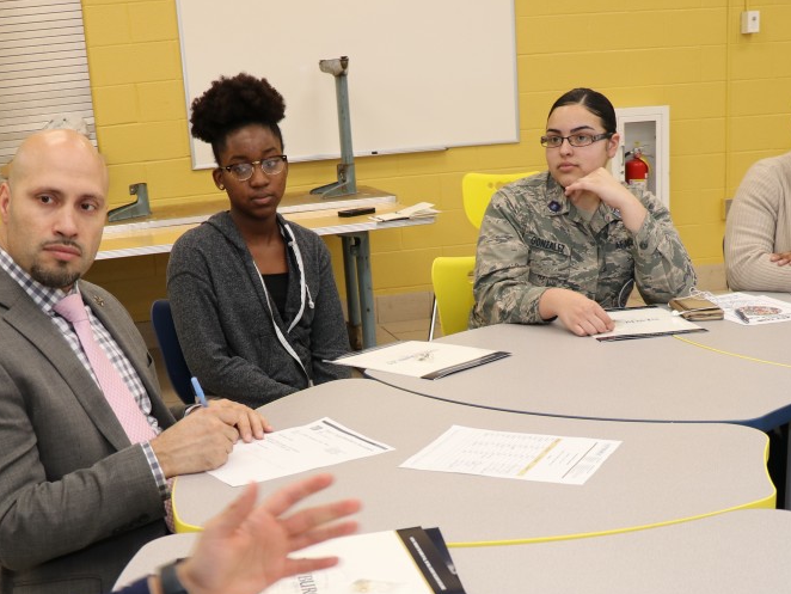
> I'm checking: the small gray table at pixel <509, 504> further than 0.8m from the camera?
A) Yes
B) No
A
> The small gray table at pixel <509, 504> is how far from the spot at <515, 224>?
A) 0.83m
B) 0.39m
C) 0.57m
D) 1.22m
D
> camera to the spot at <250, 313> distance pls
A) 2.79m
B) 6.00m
A
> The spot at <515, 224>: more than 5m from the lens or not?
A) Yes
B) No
B
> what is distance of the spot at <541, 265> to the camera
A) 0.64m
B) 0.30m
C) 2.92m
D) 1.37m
C
